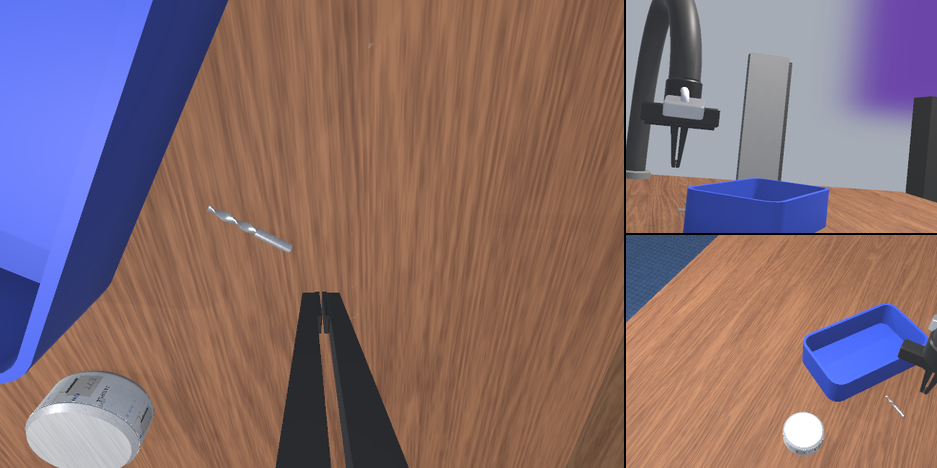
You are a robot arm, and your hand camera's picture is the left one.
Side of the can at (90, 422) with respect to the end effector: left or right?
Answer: Left
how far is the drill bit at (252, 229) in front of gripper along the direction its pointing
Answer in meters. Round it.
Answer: Approximately 0.08 meters
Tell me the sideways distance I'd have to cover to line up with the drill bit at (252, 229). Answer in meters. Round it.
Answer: Left 0.04 meters
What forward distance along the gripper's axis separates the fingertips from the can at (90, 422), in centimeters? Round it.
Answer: Approximately 4 centimeters
